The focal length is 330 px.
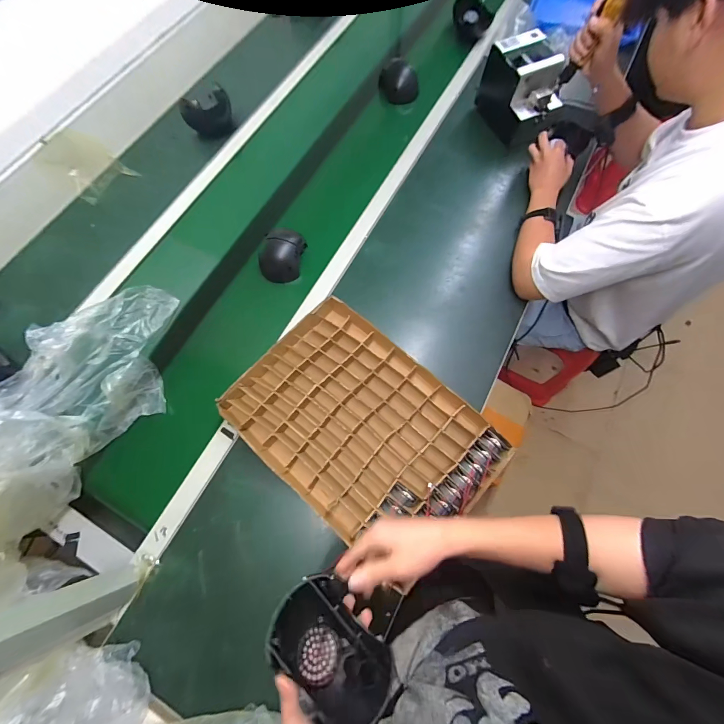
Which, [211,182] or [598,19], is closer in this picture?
[598,19]

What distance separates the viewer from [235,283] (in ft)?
2.587

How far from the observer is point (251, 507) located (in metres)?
0.604

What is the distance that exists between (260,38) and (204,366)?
1187 mm

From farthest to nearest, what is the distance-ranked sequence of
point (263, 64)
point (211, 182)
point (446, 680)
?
1. point (263, 64)
2. point (211, 182)
3. point (446, 680)

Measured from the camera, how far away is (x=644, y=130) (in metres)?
0.771

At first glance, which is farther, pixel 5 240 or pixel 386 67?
pixel 386 67

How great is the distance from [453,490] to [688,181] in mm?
583

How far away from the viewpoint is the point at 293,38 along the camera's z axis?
120.6cm

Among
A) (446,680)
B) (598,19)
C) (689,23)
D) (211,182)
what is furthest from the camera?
(211,182)

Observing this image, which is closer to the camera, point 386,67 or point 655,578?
point 655,578

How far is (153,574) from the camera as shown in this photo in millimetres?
579

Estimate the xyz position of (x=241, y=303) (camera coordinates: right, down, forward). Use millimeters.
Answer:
(-293, -143, 805)

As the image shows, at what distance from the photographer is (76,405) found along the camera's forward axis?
0.687m

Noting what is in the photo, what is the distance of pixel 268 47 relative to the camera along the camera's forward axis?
117.5 centimetres

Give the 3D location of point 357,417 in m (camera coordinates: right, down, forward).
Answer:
(-0.008, 0.106, 0.629)

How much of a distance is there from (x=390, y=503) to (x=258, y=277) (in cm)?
60.0

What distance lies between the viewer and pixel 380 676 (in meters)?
0.333

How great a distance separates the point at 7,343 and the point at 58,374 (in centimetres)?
28.4

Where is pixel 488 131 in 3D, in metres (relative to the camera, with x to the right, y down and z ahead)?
(0.354, -0.644, 0.923)

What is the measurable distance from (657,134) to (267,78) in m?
1.248

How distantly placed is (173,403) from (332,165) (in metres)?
0.732

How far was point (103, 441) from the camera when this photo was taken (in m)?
0.652
